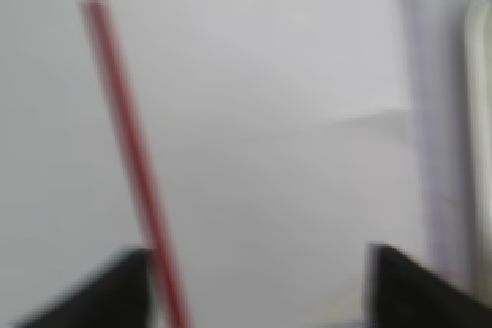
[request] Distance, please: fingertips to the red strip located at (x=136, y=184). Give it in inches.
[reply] 5.5
